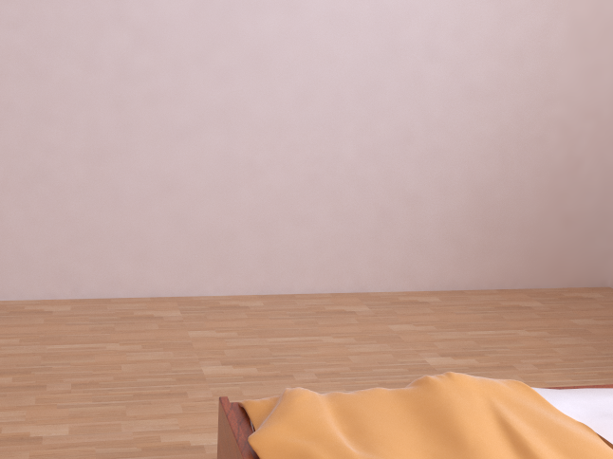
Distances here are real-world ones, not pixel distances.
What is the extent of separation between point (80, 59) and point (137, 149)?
1.41ft

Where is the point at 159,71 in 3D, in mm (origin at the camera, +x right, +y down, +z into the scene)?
(-602, -649, 3422)

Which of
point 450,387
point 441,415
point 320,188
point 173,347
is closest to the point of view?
point 441,415

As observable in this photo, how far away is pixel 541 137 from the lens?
3941mm

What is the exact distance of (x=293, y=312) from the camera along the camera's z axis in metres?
3.53

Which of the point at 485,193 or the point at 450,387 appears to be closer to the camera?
the point at 450,387

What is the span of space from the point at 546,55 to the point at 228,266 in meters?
1.71

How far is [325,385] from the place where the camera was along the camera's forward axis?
110 inches

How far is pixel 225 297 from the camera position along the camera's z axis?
12.1 feet

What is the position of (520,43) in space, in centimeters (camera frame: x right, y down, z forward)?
(94, -82, 381)

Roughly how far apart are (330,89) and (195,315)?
3.68 ft

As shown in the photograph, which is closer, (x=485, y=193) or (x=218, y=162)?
(x=218, y=162)

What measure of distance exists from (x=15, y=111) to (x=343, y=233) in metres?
1.50

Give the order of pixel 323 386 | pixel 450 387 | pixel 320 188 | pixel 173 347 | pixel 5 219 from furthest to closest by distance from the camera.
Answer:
pixel 320 188, pixel 5 219, pixel 173 347, pixel 323 386, pixel 450 387

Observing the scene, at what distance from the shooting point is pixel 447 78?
3759 millimetres

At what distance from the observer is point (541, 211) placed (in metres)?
4.03

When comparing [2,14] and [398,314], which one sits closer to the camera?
[2,14]

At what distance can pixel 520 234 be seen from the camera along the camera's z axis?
4.02m

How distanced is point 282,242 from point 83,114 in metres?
1.02

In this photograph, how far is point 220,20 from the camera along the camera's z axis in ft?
11.3

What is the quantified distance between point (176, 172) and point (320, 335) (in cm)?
93

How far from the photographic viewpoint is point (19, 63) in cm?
327

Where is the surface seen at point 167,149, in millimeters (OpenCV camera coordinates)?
(-583, -336, 3498)
